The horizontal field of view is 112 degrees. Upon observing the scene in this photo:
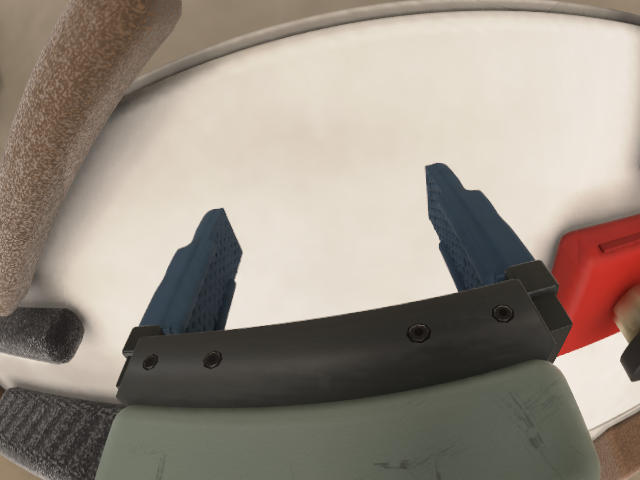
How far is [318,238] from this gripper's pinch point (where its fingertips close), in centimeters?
13.9

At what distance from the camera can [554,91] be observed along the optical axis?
204 mm

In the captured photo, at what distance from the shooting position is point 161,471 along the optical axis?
0.044m

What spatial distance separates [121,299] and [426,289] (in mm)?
354

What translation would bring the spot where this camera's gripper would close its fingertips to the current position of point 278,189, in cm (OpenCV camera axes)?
(-3.7, -2.7, 11.0)

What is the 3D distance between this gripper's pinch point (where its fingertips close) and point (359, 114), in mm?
110

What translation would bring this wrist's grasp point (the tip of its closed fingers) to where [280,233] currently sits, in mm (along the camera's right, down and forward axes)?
(-38, 8, 135)

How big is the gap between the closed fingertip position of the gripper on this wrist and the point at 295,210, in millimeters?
125

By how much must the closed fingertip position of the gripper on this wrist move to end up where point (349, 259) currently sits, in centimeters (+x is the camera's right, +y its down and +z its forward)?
(2.4, 3.2, 15.2)

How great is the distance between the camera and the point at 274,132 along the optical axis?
0.771ft

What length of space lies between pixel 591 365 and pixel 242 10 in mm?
1328

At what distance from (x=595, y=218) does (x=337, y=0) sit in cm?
95.3

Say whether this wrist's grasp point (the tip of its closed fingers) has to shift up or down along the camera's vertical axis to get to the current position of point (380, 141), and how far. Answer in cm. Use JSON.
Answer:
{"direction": "up", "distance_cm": 6.1}

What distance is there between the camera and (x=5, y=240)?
7.73 inches

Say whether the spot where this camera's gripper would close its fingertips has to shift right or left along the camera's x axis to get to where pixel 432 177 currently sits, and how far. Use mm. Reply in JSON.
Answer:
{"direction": "right", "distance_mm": 43}

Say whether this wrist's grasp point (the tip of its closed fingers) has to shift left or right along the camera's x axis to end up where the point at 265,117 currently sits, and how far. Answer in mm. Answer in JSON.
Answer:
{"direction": "left", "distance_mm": 44}

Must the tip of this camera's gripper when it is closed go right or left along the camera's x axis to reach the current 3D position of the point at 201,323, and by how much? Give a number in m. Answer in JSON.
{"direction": "left", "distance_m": 0.046}

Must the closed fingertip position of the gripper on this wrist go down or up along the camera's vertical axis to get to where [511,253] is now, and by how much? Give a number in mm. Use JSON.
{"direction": "down", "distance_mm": 17}

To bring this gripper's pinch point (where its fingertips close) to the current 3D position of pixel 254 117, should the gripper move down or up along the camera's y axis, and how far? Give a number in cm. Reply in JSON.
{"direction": "up", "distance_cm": 7.7}

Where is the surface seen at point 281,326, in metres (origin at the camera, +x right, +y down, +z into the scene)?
(-0.008, 0.019, 0.069)
